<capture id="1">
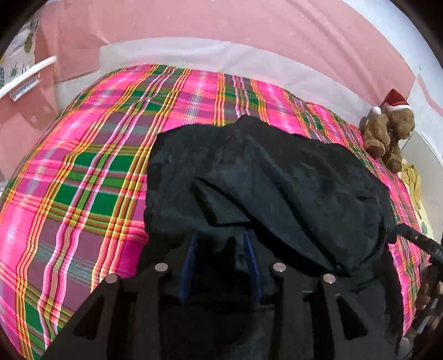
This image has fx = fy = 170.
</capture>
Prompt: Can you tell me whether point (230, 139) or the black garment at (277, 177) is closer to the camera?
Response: The black garment at (277, 177)

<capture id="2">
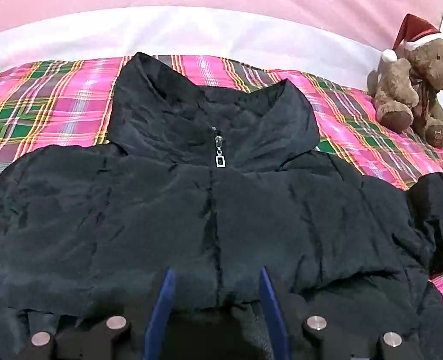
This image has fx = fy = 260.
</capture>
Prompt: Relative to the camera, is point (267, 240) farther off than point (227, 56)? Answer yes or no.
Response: No

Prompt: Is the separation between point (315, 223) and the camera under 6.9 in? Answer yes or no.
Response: No

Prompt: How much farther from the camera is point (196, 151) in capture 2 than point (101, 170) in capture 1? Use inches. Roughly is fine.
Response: 3 in

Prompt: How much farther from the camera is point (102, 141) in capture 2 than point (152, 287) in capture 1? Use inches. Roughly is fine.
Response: 12 in

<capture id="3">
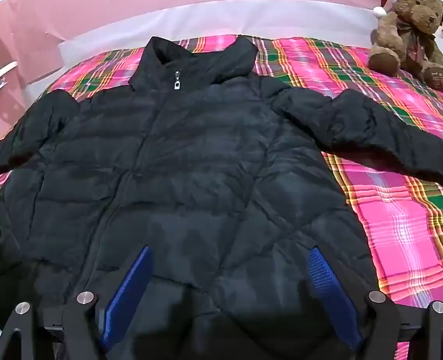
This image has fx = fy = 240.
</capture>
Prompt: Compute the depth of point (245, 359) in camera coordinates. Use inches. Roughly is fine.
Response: 5 in

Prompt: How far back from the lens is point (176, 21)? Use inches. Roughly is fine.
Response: 31 in

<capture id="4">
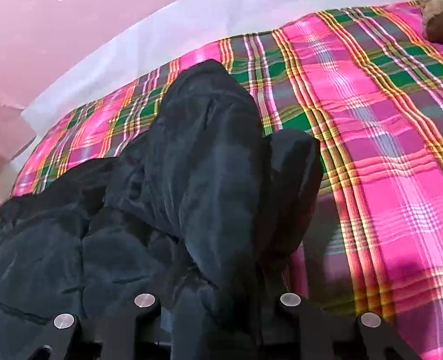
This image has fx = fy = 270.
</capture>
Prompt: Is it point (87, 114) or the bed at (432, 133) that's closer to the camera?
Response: The bed at (432, 133)

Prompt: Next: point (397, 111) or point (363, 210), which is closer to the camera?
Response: Point (363, 210)

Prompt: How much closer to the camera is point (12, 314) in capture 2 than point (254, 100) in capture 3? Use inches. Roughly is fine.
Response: 11 in

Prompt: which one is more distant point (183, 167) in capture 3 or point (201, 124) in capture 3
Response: Point (201, 124) in capture 3

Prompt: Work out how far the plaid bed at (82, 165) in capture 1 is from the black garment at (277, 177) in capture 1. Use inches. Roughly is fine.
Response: 11 in

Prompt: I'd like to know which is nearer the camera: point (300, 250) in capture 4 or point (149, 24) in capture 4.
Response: Point (300, 250) in capture 4

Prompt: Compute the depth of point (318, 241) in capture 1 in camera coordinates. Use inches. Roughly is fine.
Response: 5 in

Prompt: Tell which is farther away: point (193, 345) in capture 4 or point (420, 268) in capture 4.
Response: Point (420, 268) in capture 4

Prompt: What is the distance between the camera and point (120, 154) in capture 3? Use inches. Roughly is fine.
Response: 12 in

